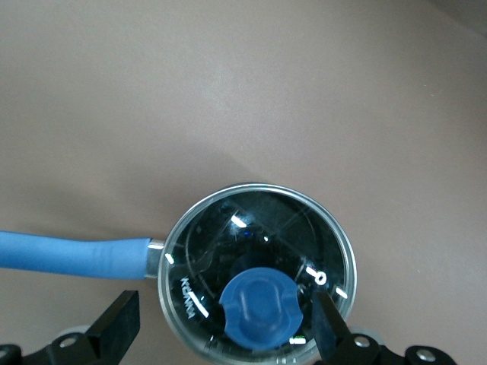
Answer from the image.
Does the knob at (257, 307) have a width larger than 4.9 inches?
nope
